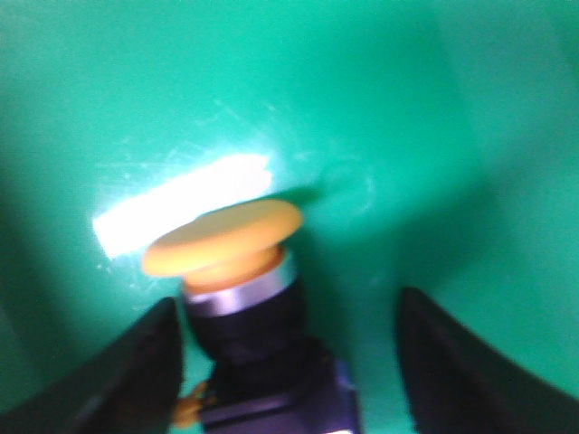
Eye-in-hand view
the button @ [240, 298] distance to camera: 9.7 centimeters
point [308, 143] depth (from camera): 12.5 centimeters
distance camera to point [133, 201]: 13.0 centimeters
